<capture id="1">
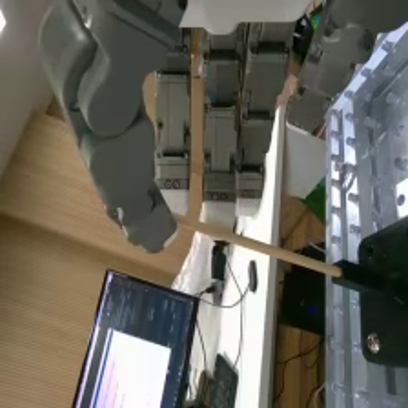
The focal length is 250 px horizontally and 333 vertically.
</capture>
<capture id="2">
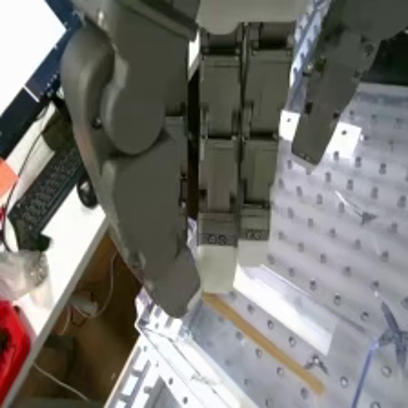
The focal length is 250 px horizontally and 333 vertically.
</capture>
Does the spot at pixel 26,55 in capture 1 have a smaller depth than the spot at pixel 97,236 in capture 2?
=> No.
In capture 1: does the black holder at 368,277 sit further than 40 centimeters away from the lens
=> No.
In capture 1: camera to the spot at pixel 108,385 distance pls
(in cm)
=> 77.1
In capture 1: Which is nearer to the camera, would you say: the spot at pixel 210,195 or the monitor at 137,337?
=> spot at pixel 210,195
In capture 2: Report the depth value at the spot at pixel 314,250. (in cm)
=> 27.6
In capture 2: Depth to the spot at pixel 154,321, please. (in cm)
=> 27.7
